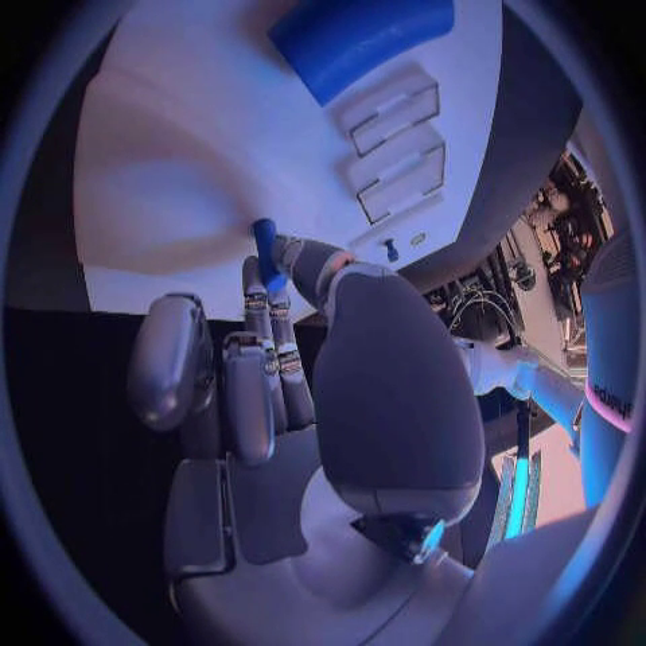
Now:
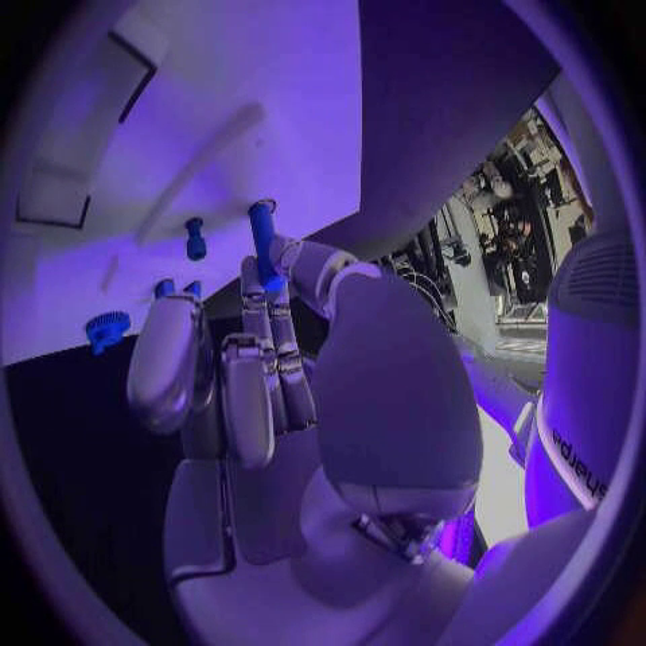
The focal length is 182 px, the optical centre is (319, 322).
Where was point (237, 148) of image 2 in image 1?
[425, 208]
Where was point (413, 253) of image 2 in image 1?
[484, 274]
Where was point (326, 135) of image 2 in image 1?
[456, 203]
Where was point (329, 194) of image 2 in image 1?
[445, 232]
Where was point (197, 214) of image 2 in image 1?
[393, 237]
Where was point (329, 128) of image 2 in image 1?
[458, 201]
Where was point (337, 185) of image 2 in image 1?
[450, 227]
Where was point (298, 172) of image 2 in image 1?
[437, 221]
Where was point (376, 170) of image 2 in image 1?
[470, 217]
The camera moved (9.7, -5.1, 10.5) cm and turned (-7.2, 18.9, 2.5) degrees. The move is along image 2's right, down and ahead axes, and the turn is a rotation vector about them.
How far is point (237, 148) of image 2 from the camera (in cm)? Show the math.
In image 1: (425, 208)
Lens distortion: too large to triangulate
Depth ≈ 7.4 cm
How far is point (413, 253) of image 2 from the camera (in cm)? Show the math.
In image 1: (484, 274)
Lens distortion: too large to triangulate
Depth ≈ 59.8 cm
